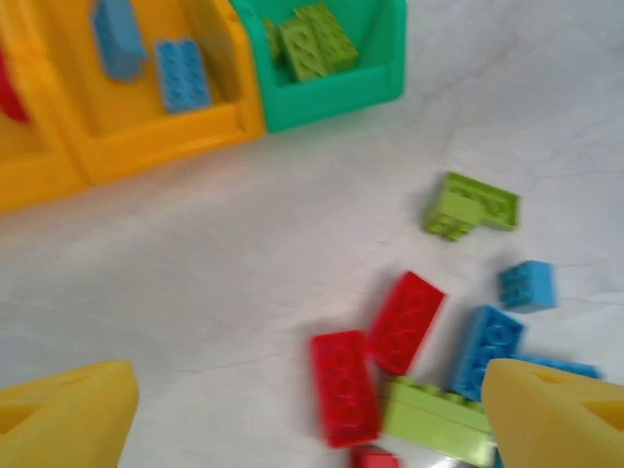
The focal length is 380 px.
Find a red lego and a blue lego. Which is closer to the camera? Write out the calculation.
Red lego: at (345, 390), depth ≈ 23.0 cm
Blue lego: at (122, 49), depth ≈ 27.1 cm
Compare the depths: 23.0 < 27.1
Closer to the camera: red lego
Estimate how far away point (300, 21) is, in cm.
31.3
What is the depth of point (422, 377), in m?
0.26
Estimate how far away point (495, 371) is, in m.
0.09
